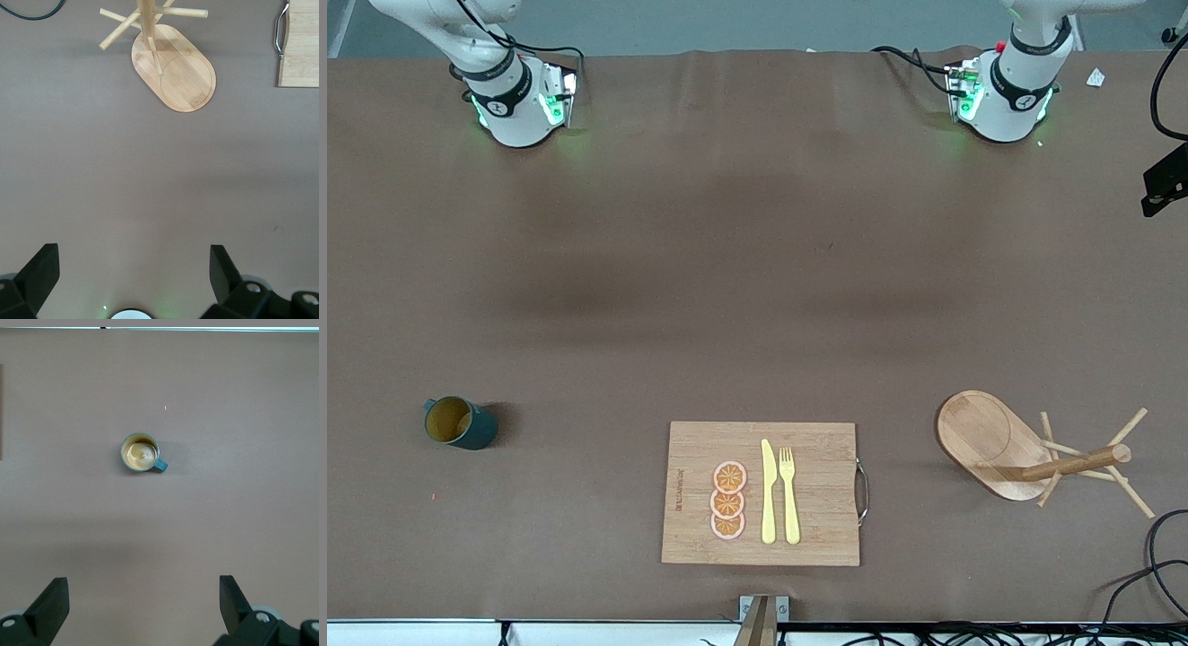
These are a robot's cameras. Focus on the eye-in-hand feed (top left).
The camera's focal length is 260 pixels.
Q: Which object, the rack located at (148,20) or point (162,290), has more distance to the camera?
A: point (162,290)
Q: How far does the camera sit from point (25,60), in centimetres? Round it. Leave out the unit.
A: 59
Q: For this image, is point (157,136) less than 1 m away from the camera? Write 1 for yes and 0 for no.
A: 1
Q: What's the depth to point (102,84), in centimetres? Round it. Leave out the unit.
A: 61
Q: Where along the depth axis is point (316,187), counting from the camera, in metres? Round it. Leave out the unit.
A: 0.67
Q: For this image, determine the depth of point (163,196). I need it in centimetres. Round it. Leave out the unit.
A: 66
